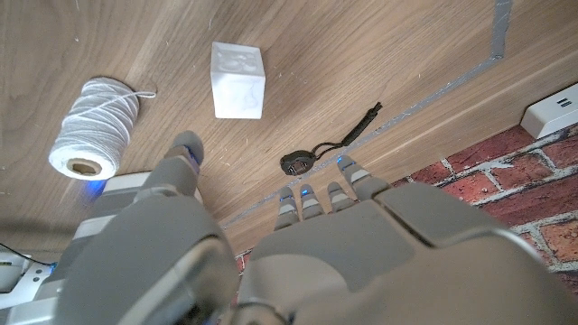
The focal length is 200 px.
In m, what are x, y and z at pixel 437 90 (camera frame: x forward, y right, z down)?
(0.329, 0.249, -0.114)

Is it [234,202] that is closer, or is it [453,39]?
[453,39]

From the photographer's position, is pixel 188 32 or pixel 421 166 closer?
pixel 188 32

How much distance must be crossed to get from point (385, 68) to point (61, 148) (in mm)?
359

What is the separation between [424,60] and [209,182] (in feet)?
1.352

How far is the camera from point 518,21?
0.259 meters

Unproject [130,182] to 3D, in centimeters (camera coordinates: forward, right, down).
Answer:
(34.1, -26.0, 2.4)

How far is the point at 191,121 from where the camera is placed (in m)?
0.291

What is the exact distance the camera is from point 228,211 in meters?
0.551

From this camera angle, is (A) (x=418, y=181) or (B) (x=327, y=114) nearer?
(B) (x=327, y=114)

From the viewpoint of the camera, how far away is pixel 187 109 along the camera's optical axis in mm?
273

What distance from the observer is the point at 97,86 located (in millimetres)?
210

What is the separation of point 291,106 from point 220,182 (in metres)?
0.226

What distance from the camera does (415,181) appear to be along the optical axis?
1.839ft

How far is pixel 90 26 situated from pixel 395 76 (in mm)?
353

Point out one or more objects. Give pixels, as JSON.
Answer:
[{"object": "black cable", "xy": [330, 147]}]

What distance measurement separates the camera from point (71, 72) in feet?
0.703

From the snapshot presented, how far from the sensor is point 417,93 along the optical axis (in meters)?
0.326
